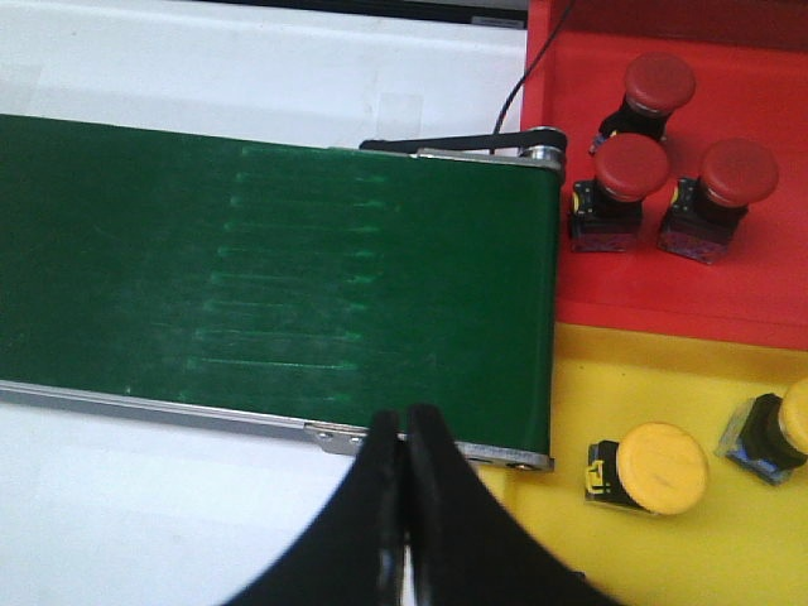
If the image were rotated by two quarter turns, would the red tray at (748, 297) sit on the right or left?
left
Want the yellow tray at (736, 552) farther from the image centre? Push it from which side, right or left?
left
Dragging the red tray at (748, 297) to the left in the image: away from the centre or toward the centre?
toward the centre
